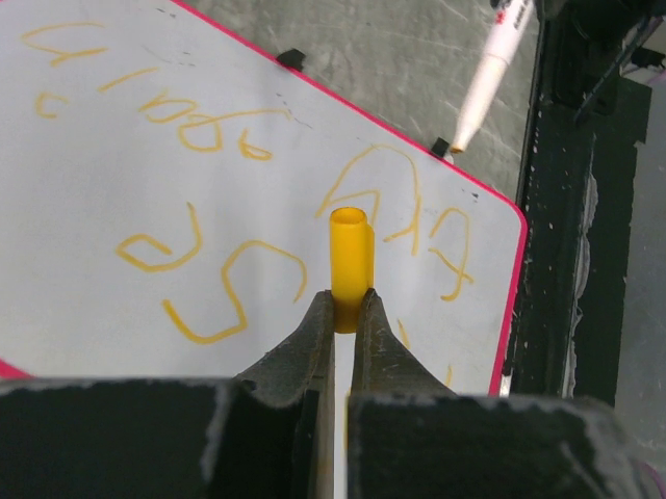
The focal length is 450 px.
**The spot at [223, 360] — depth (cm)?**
23.4

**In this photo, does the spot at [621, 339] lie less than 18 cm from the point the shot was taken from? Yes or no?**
no

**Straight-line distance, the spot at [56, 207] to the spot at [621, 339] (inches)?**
18.5

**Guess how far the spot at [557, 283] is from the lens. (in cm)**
41.3

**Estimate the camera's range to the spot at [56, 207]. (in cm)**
25.3

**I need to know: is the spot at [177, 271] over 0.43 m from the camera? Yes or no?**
no

